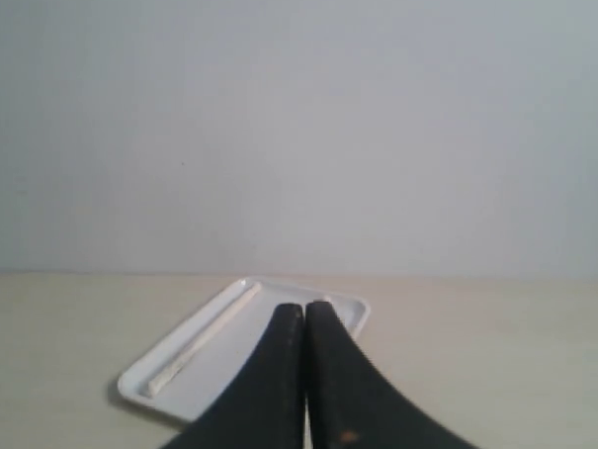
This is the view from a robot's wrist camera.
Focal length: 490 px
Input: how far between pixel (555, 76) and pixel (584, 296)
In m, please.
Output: 0.281
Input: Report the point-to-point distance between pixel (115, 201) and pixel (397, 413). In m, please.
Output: 0.678
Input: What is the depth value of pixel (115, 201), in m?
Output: 0.690
